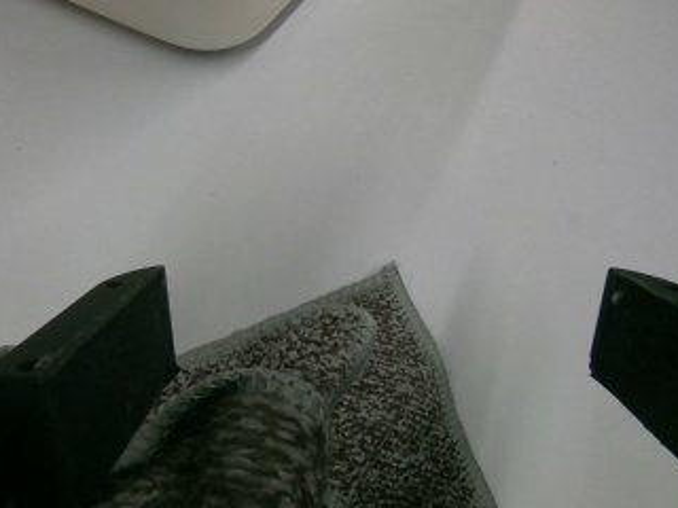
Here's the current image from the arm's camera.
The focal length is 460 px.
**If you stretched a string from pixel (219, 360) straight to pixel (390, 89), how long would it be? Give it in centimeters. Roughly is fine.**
13

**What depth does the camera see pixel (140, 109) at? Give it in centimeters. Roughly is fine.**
18

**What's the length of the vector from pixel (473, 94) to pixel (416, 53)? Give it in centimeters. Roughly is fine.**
3

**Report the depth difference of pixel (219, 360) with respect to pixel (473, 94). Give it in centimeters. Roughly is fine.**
-6

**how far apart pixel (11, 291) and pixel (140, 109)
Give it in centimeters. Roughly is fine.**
8

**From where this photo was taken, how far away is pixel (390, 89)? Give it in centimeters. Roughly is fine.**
20

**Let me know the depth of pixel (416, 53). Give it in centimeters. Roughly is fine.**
21

